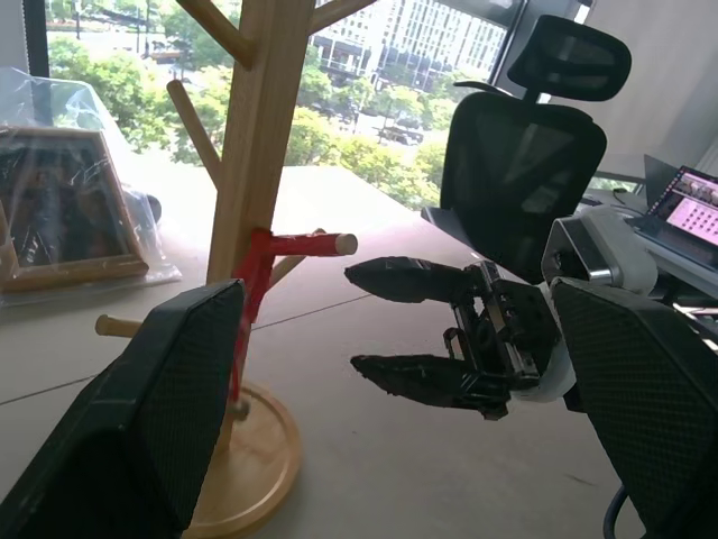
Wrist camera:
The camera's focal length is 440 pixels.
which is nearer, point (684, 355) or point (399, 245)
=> point (684, 355)
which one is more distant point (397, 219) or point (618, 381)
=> point (397, 219)
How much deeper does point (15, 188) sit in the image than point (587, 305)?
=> ~320 mm
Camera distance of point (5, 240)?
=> ~385 mm
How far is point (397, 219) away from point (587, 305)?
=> ~725 mm
